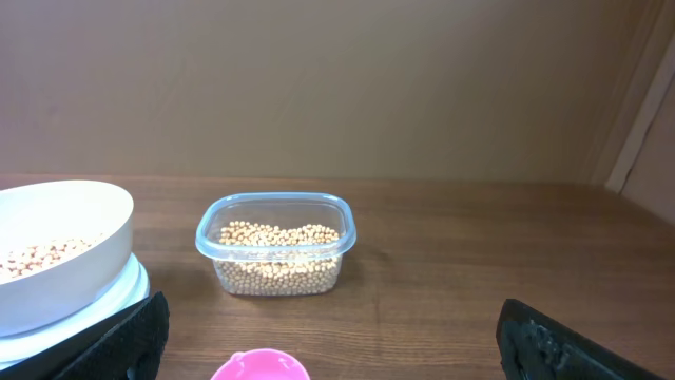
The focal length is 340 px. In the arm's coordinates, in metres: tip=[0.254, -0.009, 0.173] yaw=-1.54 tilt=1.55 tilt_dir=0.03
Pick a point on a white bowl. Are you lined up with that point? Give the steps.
White bowl: pixel (64, 209)
Where the gripper would land, going straight down: below the picture
Error right in the picture ≈ -0.281 m
Error up in the picture ≈ 0.239 m
Picture right, in the arm's axes = (cos(yaw), sin(yaw)) = (cos(-1.54), sin(-1.54)) = (0.031, -1.000)
Picture up, in the arm's axes = (-sin(yaw), cos(yaw)) = (1.000, 0.031)
Move = error right * picture right + error up * picture up = -0.281 * (0.031, -1.000) + 0.239 * (1.000, 0.031) = (0.230, 0.288) m
Target = tip + move = (0.254, -0.009) + (0.230, 0.288) = (0.484, 0.279) m
Distance to move = sqrt(0.230^2 + 0.288^2) = 0.369 m
Lined up (within 0.02 m)? 0.369 >= 0.02, so no
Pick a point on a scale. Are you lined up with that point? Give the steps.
Scale: pixel (22, 344)
Where the gripper would land, going straight down: below the picture
Error right in the picture ≈ -0.227 m
Error up in the picture ≈ 0.106 m
Picture right, in the arm's axes = (cos(yaw), sin(yaw)) = (cos(-1.54), sin(-1.54)) = (0.031, -1.000)
Picture up, in the arm's axes = (-sin(yaw), cos(yaw)) = (1.000, 0.031)
Move = error right * picture right + error up * picture up = -0.227 * (0.031, -1.000) + 0.106 * (1.000, 0.031) = (0.099, 0.230) m
Target = tip + move = (0.254, -0.009) + (0.099, 0.230) = (0.353, 0.221) m
Distance to move = sqrt(0.099^2 + 0.230^2) = 0.250 m
Lined up (within 0.02 m)? 0.250 >= 0.02, so no
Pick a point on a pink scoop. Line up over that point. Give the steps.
Pink scoop: pixel (266, 363)
Where the gripper would land, going straight down: below the picture
Error right in the picture ≈ -0.046 m
Error up in the picture ≈ 0.102 m
Picture right, in the arm's axes = (cos(yaw), sin(yaw)) = (cos(-1.54), sin(-1.54)) = (0.031, -1.000)
Picture up, in the arm's axes = (-sin(yaw), cos(yaw)) = (1.000, 0.031)
Move = error right * picture right + error up * picture up = -0.046 * (0.031, -1.000) + 0.102 * (1.000, 0.031) = (0.101, 0.049) m
Target = tip + move = (0.254, -0.009) + (0.101, 0.049) = (0.355, 0.040) m
Distance to move = sqrt(0.101^2 + 0.049^2) = 0.112 m
Already lined up (within 0.02 m)? 0.112 >= 0.02, so no
